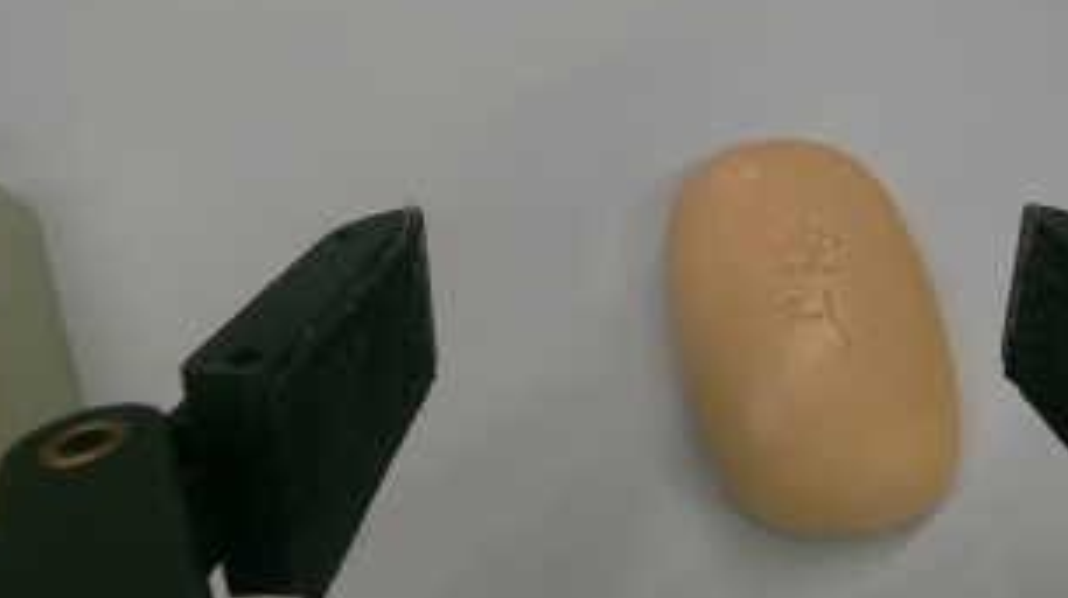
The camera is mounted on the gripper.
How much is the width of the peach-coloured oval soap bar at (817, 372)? 5.5 cm
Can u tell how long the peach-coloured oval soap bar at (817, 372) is 8.4 cm
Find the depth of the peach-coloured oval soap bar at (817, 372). 14.7 cm
